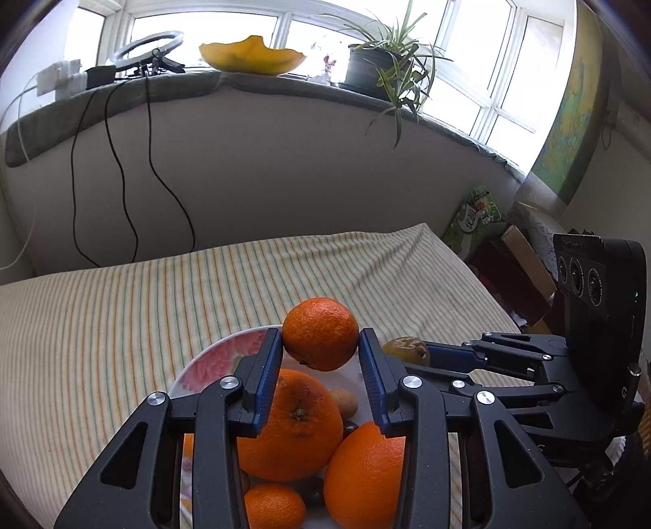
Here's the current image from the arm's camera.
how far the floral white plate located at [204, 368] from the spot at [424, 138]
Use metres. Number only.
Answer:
0.58
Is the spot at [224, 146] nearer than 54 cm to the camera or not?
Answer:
Yes
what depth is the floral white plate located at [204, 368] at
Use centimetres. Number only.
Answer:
15
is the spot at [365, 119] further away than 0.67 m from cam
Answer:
No
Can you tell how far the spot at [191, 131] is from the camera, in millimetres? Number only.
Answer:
292
